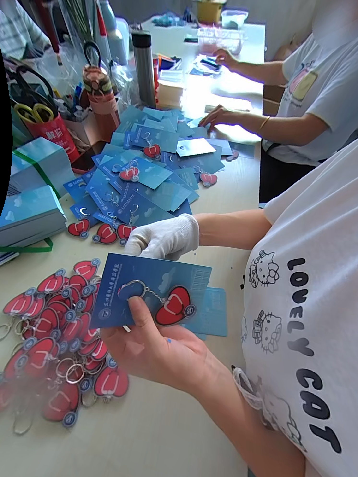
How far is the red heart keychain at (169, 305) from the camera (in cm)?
20.4
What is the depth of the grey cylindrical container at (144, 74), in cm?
71.3
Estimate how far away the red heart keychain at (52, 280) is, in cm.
34.6
